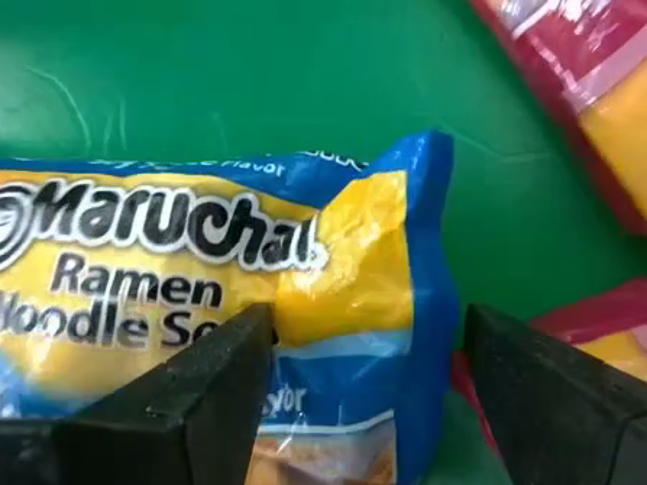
distance from camera to the surface at (597,452)? Give it in centimetres. Round it. Digits only.
Answer: 6
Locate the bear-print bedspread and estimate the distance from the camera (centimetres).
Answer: not visible
Where in the image do you see a blue-and-yellow Maruchan packet, and how far from the camera (in centimetres)?
Answer: (193,267), 10 centimetres
